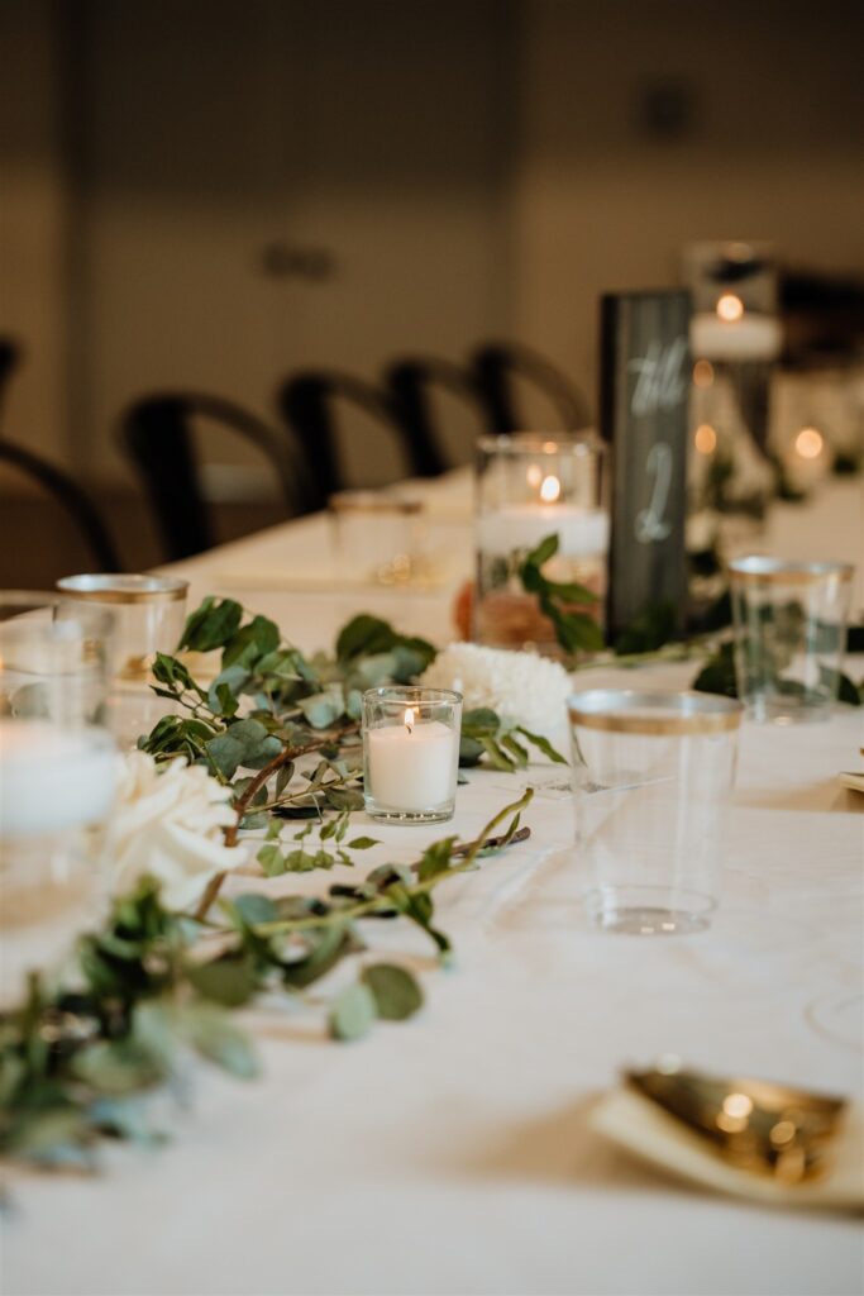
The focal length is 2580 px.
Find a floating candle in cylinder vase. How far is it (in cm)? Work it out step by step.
Position in the image: (528, 519)
Edges: (518, 646), (555, 436)
Apparent span = √((555 - 518)² + (646 - 436)²) = 213 px
True span ≈ 11.8 cm
Distance = focal length · true span / apparent span = 2580 · 11.8 / 213 = 142.9 cm
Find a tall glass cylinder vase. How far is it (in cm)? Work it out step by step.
Position in the image: (731, 390)
Edges: (728, 556), (734, 243)
Apparent span = √((734 - 728)² + (556 - 243)²) = 313 px
True span ≈ 24.2 cm
Distance = focal length · true span / apparent span = 2580 · 24.2 / 313 = 199.5 cm
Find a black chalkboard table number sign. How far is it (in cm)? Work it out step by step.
Position in the image: (647, 452)
Edges: (644, 294), (647, 610)
Apparent span = √((647 - 644)² + (610 - 294)²) = 316 px
True span ≈ 18.6 cm
Distance = focal length · true span / apparent span = 2580 · 18.6 / 316 = 151.9 cm
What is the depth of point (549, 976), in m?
0.95
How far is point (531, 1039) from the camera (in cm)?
90.9
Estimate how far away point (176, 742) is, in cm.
110.5
